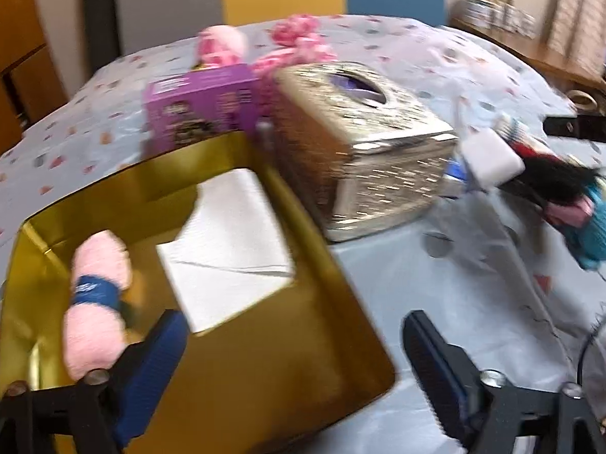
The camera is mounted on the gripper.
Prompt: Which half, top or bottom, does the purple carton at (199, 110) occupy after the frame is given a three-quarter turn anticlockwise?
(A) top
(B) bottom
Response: (A) top

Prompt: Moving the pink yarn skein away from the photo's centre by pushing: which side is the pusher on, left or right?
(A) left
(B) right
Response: (B) right

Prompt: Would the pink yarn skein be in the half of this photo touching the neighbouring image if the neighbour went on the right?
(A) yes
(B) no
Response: (B) no

